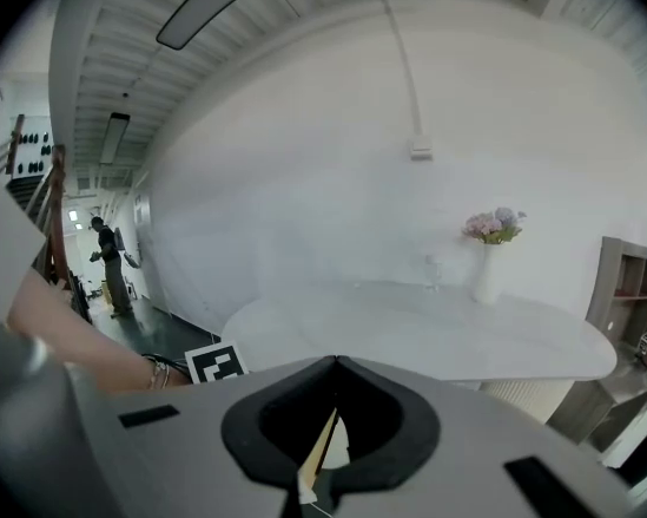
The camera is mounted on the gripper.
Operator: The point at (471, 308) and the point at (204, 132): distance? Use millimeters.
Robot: 2011
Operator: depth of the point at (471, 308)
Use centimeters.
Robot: 44.8
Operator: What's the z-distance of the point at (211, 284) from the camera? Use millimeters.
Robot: 1365
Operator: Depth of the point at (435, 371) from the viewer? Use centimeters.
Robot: 26.0
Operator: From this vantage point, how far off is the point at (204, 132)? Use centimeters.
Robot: 117.2
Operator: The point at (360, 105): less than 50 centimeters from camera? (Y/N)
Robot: N
